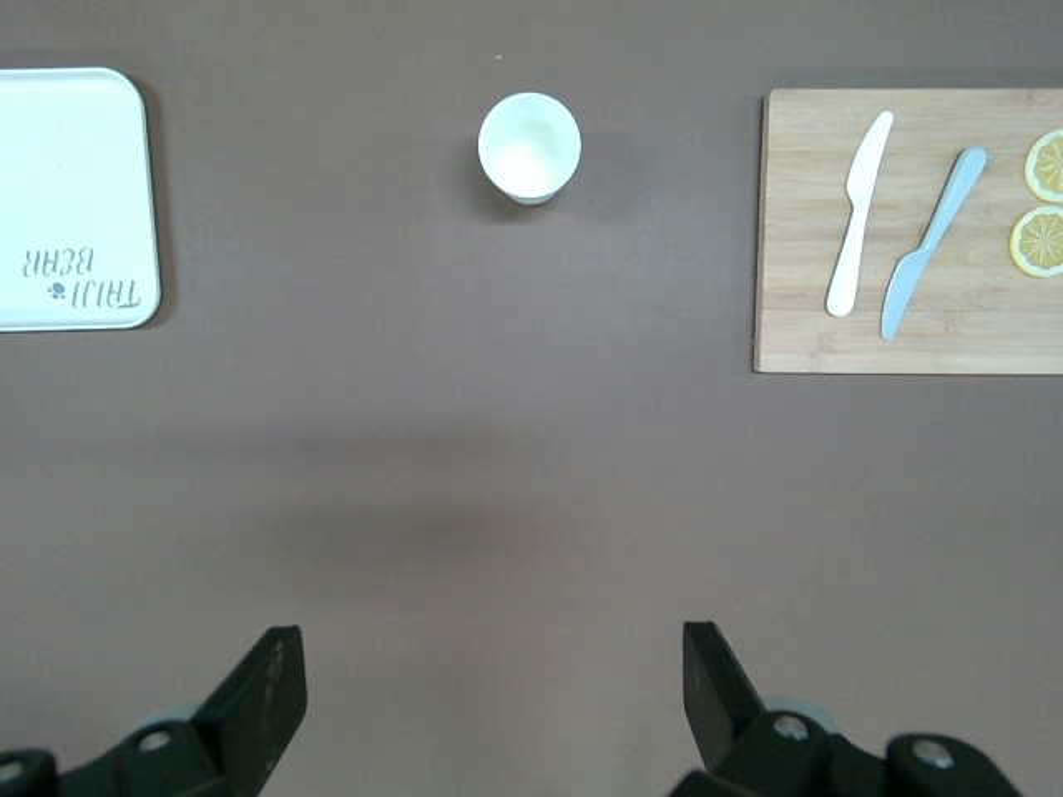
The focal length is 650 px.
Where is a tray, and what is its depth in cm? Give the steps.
Location: (73, 200)
Opposite edges: (81, 68), (81, 329)
Span in the image = 329 - 68 = 261 px
Actual span: about 22.3 cm
Distance = focal length * actual span / span in the image = 650 * 22.3 / 261 = 55.5 cm
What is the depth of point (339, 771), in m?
0.618
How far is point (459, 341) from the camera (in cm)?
57.3
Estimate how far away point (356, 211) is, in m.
0.562
